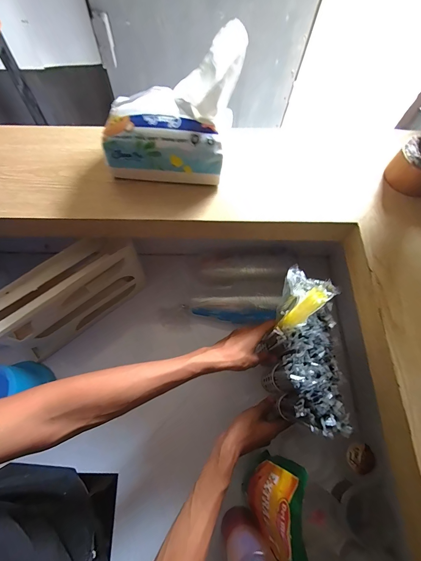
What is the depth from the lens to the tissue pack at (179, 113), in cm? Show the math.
Edges: (218, 32), (217, 185)
True size parallel to the image plane ≈ 21.1 cm
Size in pixels = √((218 − 217)² + (185 − 32)²) = 153 px
Focal length ≈ 270 px
Distance = focal length × true size ÷ size in pixels = 270 × 21.1 ÷ 153 = 37.2 cm
